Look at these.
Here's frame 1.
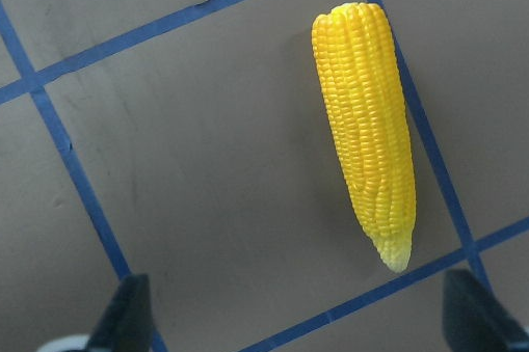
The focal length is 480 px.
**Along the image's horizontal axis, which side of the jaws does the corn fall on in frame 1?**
right

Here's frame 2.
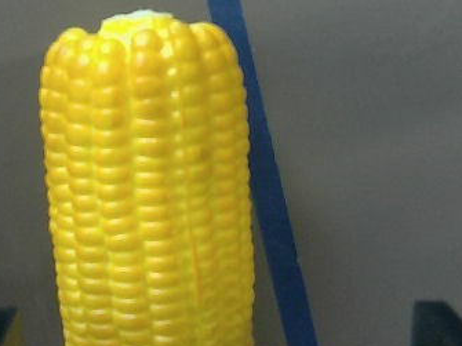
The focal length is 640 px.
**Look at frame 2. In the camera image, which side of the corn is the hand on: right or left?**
right

